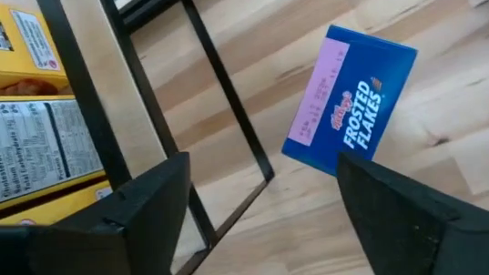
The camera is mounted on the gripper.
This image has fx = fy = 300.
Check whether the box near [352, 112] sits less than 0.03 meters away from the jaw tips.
No.
